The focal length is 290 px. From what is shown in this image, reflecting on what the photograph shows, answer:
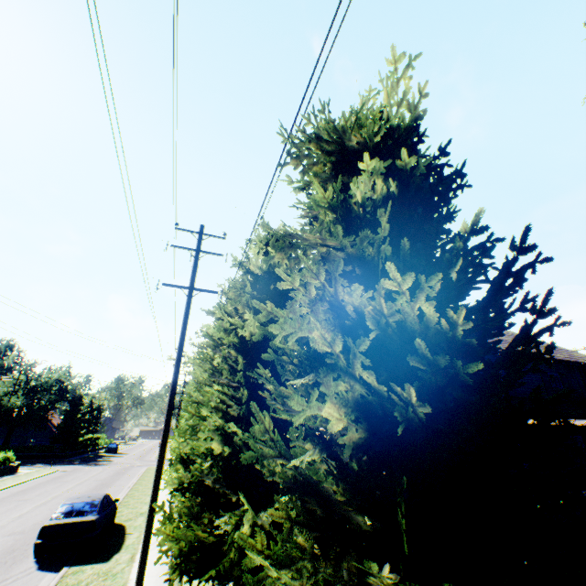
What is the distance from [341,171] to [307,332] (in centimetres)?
276

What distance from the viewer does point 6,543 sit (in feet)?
38.2

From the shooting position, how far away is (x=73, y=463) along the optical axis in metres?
38.7

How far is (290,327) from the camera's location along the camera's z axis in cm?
254

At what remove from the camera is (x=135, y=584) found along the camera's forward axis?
753 cm

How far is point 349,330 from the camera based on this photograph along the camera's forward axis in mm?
2641

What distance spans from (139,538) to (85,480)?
66.0 feet

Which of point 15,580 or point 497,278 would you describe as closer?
point 497,278

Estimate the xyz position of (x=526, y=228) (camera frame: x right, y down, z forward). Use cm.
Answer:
(224, -62, 282)

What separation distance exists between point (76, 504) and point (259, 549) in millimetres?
12931

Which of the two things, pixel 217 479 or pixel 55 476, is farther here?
pixel 55 476

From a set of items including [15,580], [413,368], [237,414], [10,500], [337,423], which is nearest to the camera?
[337,423]

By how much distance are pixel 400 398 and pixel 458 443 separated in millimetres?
527

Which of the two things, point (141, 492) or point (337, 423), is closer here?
point (337, 423)

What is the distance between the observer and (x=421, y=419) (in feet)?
6.60

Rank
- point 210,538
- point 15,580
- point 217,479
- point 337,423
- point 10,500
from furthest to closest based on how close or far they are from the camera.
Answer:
point 10,500 → point 15,580 → point 217,479 → point 210,538 → point 337,423

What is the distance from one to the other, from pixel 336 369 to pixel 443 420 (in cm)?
101

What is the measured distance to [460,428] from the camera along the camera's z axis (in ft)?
7.13

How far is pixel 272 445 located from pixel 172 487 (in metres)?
10.8

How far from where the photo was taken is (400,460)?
8.24 ft

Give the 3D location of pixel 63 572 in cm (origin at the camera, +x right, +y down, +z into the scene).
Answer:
(-711, 867, 909)

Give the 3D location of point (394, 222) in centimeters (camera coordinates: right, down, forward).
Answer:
(136, -94, 393)

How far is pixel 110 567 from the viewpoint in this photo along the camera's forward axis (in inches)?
373
